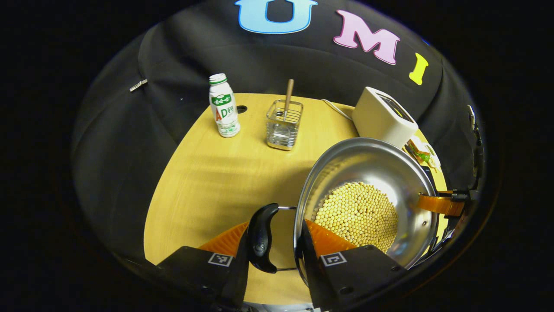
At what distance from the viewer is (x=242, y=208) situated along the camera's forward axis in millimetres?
258

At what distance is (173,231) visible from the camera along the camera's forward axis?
19.6 centimetres

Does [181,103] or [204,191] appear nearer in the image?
[204,191]

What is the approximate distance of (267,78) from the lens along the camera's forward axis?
0.54 meters

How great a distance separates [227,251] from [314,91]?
0.72 meters

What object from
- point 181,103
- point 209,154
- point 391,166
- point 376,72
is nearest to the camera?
point 391,166

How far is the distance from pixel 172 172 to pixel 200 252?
32.4 cm

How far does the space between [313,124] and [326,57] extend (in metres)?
0.38

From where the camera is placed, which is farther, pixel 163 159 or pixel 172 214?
pixel 163 159

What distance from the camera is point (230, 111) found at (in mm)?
313

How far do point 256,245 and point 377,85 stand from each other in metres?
0.84

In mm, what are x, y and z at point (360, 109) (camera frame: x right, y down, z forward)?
(287, -200, 410)

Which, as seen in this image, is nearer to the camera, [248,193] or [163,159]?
[248,193]

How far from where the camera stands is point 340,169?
189mm

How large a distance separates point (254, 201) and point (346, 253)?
23.2 centimetres

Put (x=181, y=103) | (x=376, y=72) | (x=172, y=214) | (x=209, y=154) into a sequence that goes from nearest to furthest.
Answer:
(x=172, y=214), (x=209, y=154), (x=376, y=72), (x=181, y=103)

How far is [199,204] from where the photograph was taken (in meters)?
0.25

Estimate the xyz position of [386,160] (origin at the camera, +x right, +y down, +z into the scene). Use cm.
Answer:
(17.9, 0.2, 18.4)

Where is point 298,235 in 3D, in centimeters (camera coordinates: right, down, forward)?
(1.6, 7.3, 10.2)

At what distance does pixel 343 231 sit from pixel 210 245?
0.17 m

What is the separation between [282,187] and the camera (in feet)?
0.97

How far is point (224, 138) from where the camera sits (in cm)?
37.6

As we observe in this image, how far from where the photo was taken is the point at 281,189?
0.961ft
